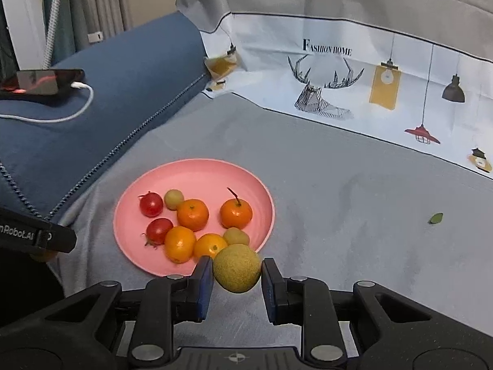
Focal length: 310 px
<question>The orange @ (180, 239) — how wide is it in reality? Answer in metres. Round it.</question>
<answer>0.03 metres.</answer>
